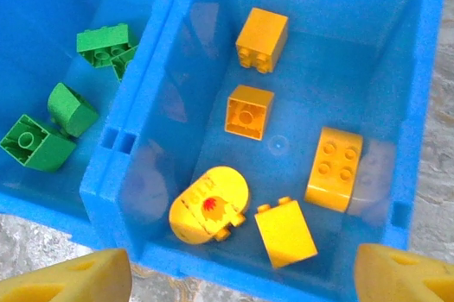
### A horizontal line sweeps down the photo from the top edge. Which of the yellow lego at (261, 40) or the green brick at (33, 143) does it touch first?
The yellow lego.

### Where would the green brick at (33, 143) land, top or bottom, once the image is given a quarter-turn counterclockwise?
Bottom.

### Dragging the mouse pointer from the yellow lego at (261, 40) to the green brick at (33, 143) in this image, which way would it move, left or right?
Left.

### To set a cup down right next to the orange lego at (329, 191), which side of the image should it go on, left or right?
Right.

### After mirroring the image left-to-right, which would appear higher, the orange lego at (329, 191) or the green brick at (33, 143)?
The green brick.

